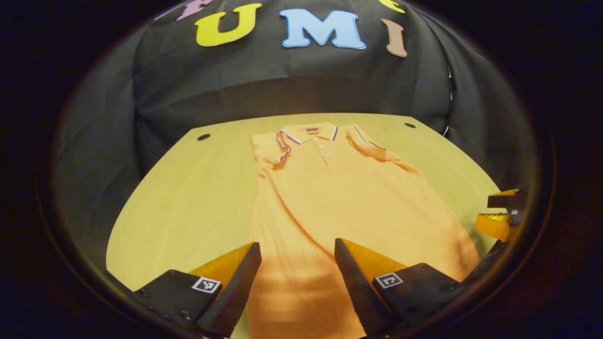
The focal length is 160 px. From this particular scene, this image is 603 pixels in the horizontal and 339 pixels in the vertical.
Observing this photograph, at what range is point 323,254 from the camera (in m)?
0.182

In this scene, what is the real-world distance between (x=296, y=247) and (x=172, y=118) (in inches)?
36.41

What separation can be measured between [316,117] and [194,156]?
0.490 metres

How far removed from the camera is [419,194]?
0.252 meters

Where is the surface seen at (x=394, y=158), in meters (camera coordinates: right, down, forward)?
(0.223, -0.030, 0.337)

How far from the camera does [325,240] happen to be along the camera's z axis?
0.196 m

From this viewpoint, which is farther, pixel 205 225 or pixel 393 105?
pixel 393 105

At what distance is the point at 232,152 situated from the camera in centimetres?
41.9

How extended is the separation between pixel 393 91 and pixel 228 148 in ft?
2.551

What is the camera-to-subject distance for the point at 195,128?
25.76 inches

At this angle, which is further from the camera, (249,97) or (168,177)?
(249,97)

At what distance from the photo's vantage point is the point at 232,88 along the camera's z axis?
570 mm

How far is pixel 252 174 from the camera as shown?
33.1 cm

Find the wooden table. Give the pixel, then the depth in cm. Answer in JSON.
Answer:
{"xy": [184, 198], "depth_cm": 26.9}

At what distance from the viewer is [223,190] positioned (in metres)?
0.292

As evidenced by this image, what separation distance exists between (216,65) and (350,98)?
2.080 ft

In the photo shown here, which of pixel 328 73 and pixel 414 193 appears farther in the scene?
pixel 328 73

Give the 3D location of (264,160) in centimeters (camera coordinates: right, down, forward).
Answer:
(-8.3, -2.4, 34.8)
